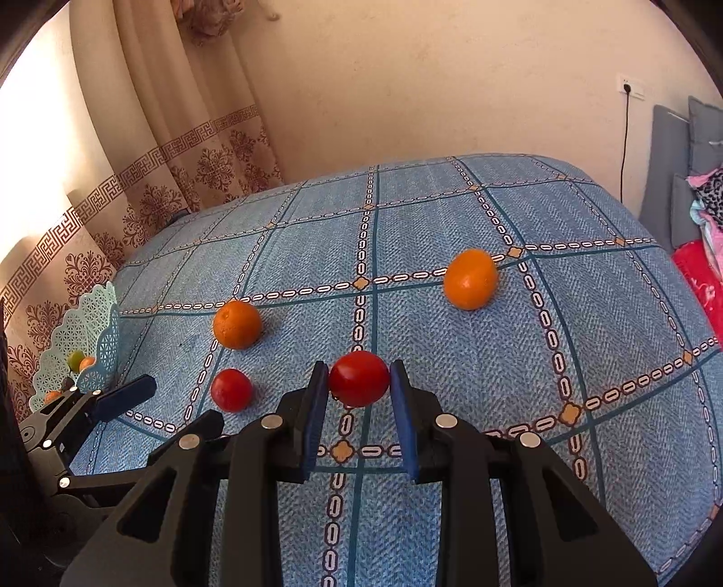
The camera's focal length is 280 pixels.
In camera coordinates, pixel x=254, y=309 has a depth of twenty centimetres.
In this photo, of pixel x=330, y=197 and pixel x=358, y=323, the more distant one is pixel x=330, y=197.
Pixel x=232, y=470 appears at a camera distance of five centimetres.
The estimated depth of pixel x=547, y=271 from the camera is seventeen centimetres.
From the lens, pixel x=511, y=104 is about seventy centimetres away.
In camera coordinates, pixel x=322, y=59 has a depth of seventy centimetres.
